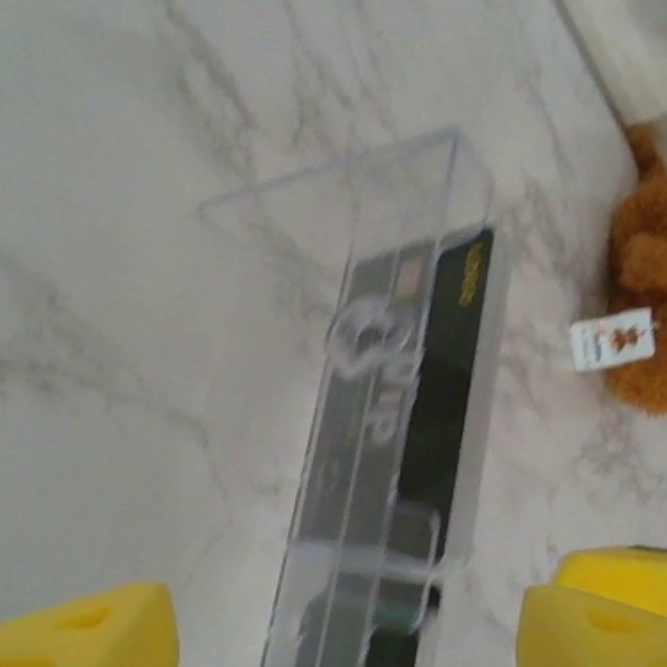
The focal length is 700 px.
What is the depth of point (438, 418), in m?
0.170
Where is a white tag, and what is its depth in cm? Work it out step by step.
Pixel: (614, 340)
Endpoints: (573, 349), (651, 331)
Apparent size = √((651 − 573)² + (349 − 331)²) = 80 px
Actual size ≈ 5.3 cm
Distance = focal length × actual size ÷ apparent size = 700 × 5.3 ÷ 80 = 46.4 cm
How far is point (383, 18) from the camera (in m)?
0.305
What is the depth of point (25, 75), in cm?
18.3
